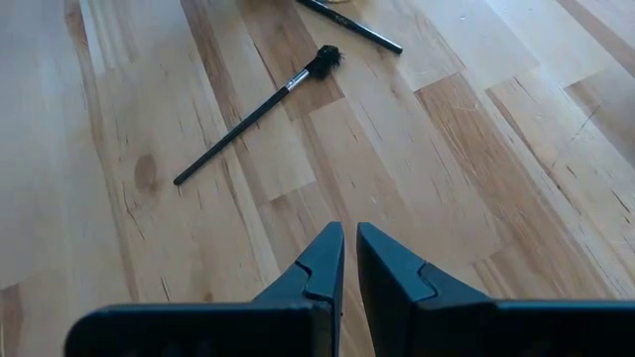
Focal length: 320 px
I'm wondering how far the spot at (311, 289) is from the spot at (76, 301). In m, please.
It's about 0.212 m.

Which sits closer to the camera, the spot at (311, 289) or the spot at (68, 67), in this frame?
The spot at (311, 289) sits closer.

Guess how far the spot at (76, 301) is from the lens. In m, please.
Its depth is about 0.200 m.

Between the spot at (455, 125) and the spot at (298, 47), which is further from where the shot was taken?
The spot at (298, 47) is the more distant one.

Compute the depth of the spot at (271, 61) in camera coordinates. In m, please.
Approximately 0.249 m.

